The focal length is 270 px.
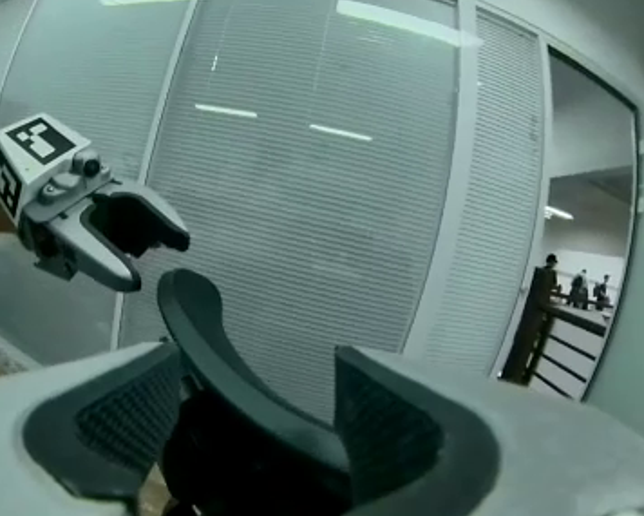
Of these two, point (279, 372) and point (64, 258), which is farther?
point (279, 372)

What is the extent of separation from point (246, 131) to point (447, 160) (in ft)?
2.720

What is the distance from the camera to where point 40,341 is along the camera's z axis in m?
0.979

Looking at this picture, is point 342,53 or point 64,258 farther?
point 342,53

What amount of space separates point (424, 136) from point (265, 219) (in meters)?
0.730

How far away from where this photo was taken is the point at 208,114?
37.20 inches

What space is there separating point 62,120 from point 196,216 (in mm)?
928

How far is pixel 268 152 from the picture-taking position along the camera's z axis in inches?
39.21

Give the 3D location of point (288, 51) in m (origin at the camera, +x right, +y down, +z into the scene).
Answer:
(-0.102, -0.855, 0.939)

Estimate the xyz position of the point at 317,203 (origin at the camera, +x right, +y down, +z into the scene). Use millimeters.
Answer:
(-14, -207, 1044)

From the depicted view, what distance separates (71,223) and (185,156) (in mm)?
949

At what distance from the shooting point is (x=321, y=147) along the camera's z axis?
101.4 centimetres

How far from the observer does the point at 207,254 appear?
1.030m

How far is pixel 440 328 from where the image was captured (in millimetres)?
1166

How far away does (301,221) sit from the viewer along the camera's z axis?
1048mm

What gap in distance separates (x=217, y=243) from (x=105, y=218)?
0.836m

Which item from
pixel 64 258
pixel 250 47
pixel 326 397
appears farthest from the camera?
pixel 326 397

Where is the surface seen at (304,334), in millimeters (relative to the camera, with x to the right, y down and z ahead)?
(-63, 309, 1116)

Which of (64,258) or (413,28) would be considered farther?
(413,28)

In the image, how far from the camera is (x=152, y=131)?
2.987ft

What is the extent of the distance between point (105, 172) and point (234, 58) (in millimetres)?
1046

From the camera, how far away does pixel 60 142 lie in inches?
6.42

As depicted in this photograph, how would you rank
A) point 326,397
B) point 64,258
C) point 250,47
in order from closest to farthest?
1. point 64,258
2. point 250,47
3. point 326,397
